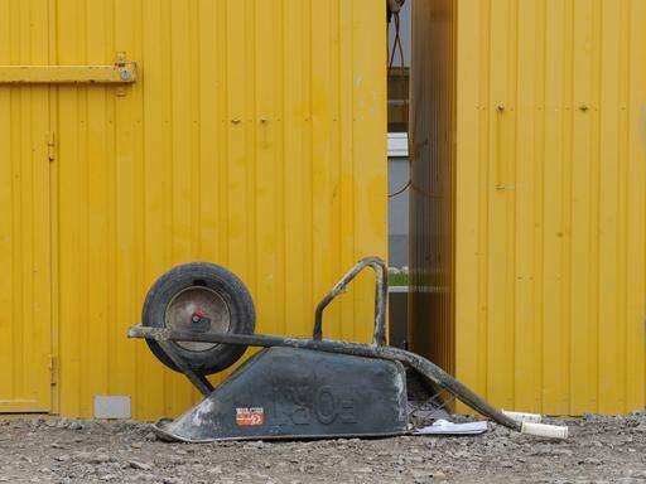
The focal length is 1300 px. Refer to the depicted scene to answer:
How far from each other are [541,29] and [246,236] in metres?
2.04

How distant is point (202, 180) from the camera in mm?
7280

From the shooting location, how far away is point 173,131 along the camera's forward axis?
728cm

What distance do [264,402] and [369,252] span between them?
1200 mm

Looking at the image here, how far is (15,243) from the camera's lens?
23.9ft

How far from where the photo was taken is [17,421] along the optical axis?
724 cm

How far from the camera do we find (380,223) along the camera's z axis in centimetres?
728

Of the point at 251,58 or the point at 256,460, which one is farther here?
the point at 251,58

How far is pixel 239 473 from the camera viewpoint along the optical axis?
5915 millimetres

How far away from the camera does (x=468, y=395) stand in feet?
21.9

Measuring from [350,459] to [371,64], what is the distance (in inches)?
90.8

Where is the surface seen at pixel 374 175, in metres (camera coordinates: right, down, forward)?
(0.29, -0.37, 7.28)

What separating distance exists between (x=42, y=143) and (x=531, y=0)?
287 cm

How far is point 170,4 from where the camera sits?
726 cm

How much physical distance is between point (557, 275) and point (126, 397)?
252cm

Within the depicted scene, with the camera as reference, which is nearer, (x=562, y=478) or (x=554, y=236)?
(x=562, y=478)

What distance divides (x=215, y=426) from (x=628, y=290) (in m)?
2.50

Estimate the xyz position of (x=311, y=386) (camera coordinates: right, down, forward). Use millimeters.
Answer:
(-61, 729, 6543)

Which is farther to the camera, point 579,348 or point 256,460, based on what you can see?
point 579,348

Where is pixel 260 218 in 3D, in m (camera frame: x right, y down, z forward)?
(-0.35, -0.13, 7.28)

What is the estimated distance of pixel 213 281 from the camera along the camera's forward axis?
6.73m
